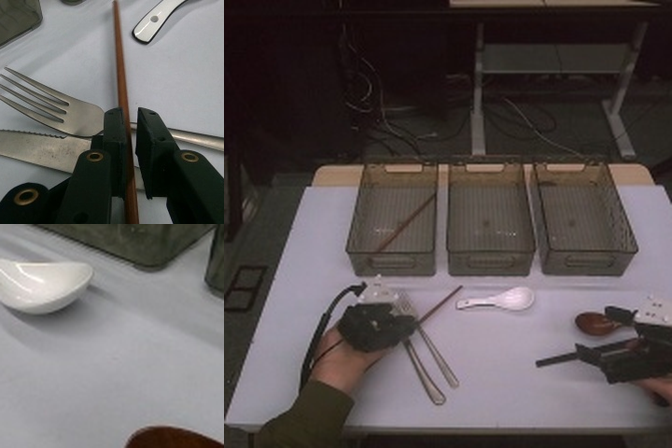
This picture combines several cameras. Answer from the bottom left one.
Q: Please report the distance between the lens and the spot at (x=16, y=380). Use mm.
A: 184 mm.
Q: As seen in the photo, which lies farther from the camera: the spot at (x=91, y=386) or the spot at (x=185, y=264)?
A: My answer is the spot at (x=185, y=264).
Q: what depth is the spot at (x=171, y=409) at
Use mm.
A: It's about 173 mm away.
